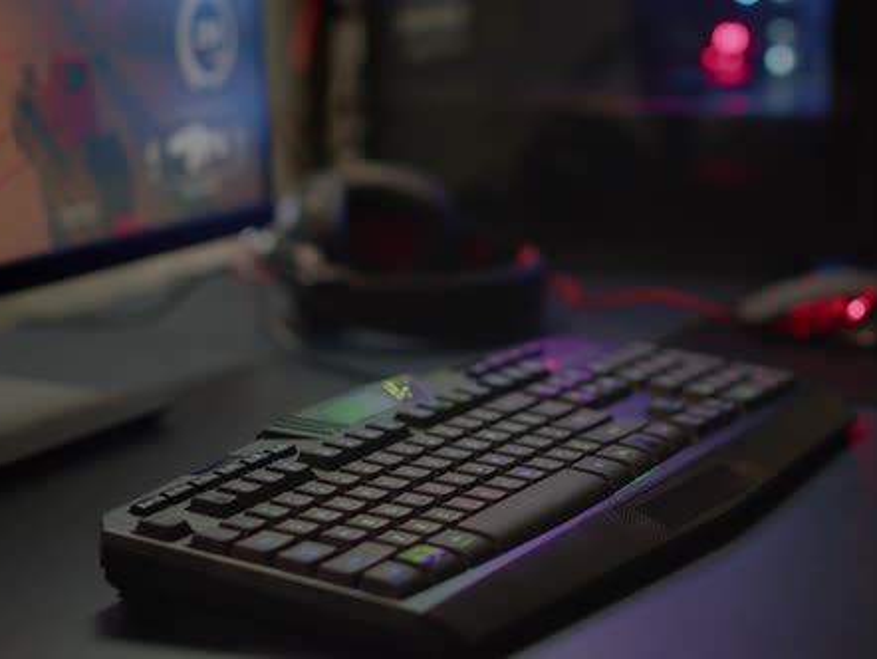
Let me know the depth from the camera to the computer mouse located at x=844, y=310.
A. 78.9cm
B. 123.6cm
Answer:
B.
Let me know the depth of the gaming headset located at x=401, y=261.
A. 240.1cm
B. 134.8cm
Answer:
B.
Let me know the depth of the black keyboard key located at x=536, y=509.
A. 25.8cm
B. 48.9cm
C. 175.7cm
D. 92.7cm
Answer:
D.
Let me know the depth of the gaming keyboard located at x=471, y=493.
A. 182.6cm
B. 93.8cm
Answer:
B.
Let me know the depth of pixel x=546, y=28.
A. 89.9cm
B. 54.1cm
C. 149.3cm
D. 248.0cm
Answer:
C.
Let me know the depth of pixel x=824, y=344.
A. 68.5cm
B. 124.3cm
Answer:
B.
